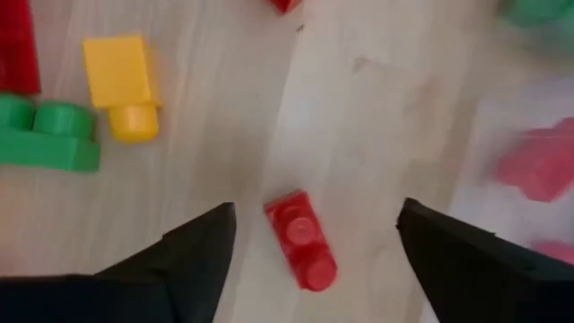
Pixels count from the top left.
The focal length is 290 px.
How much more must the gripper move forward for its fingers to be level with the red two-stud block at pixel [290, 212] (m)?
0.070 meters
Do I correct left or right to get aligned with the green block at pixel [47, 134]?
left
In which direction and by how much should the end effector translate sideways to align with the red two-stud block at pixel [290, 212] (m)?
left 0.009 meters
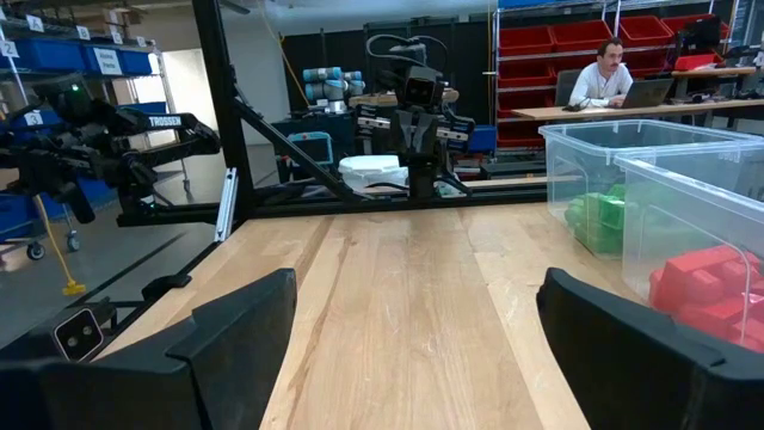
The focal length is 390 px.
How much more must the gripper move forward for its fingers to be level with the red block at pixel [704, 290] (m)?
0.182 meters
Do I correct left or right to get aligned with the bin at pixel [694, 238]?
right
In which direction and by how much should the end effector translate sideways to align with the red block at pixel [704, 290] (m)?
right 0.258 meters
